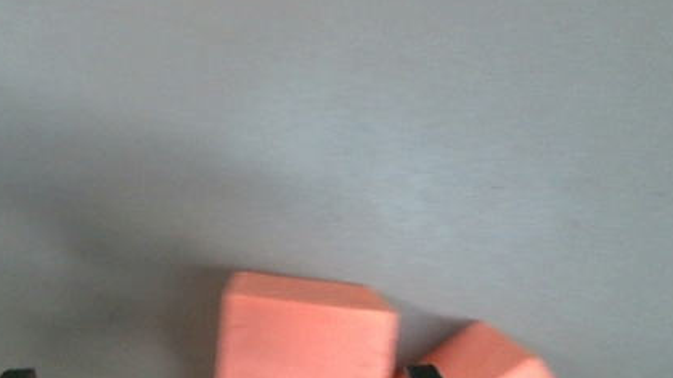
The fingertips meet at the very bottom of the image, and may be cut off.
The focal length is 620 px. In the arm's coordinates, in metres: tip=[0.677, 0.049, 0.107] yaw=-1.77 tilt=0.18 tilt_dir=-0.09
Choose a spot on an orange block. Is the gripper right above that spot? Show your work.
Orange block: at (301, 375)
Spot straight below the gripper: (236, 327)
Gap right in the picture ≈ 0.024 m
Gap up in the picture ≈ -0.017 m
Picture right, in the arm's axes = (cos(yaw), sin(yaw)) = (cos(-1.77), sin(-1.77)) = (-0.198, -0.980)
Picture up, in the arm's axes = (-sin(yaw), cos(yaw)) = (0.980, -0.198)
Move = gap right × picture right + gap up × picture up = 0.024 × (-0.198, -0.980) + (-0.017) × (0.980, -0.198) = (-0.021, -0.020) m
Target = tip + move = (0.677, 0.049) + (-0.021, -0.020) = (0.656, 0.029) m
Length of the move = √((-0.021)² + (-0.020)²) = 0.029 m
Lined up (within 0.02 m)? 0.029 ≥ 0.02, so no
